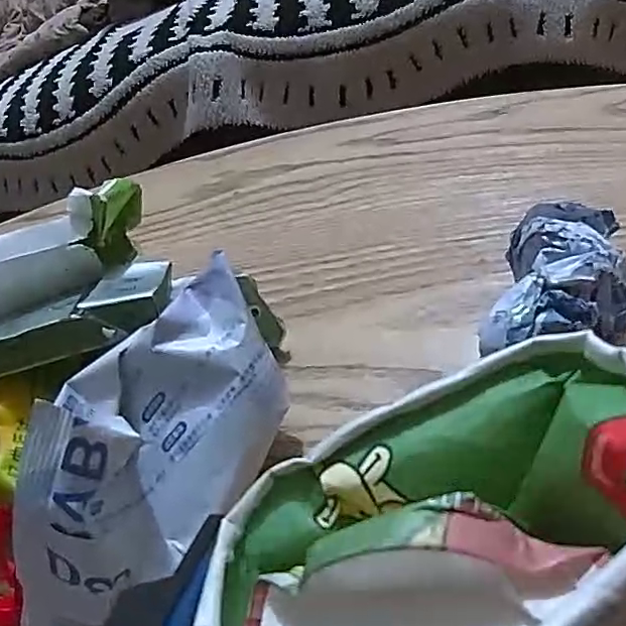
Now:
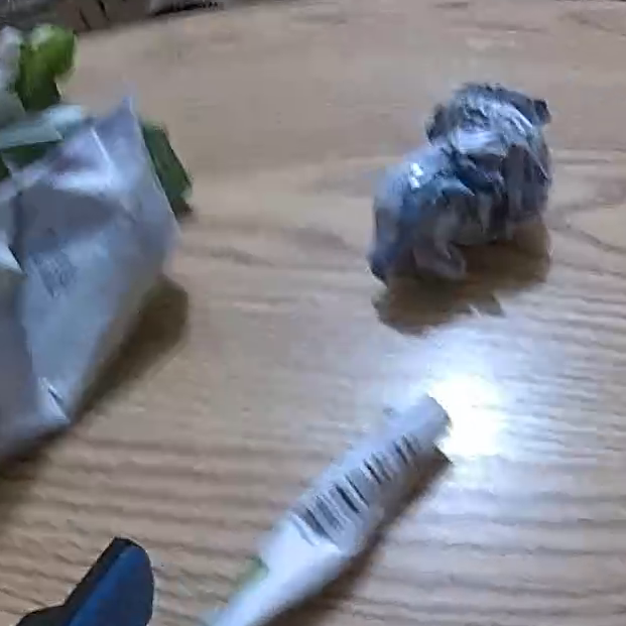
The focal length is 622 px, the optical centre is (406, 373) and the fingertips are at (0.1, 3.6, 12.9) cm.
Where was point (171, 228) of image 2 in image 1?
[282, 384]
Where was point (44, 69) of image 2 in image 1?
[115, 220]
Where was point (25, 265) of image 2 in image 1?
[141, 431]
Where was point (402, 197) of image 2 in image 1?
[506, 334]
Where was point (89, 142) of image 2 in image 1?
[185, 302]
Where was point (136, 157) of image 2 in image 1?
[239, 317]
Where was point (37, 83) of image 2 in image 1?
[109, 235]
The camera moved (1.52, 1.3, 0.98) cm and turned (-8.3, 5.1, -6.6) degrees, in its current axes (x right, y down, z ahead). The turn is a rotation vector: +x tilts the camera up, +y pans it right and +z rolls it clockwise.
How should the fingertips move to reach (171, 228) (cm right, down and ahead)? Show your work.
Match in image 1: (282, 384)
Lens distortion: too large to triangulate
Estimated depth ≈ 16.4 cm
Right of the camera ≈ -6.6 cm
Down from the camera ≈ -4.1 cm
Offset = (right, down, depth) - fingertips = (-6.6, -4.1, 16.4) - (0.1, 3.6, 12.9) = (-6.7, -7.7, 3.5) cm
Between the fingers? no
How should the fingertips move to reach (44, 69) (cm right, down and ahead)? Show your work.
Match in image 1: (115, 220)
Lens distortion: too large to triangulate
Estimated depth ≈ 18.4 cm
Right of the camera ≈ -13.6 cm
Down from the camera ≈ -11.4 cm
Offset = (right, down, depth) - fingertips = (-13.6, -11.4, 18.4) - (0.1, 3.6, 12.9) = (-13.7, -15.0, 5.5) cm
Between the fingers? no
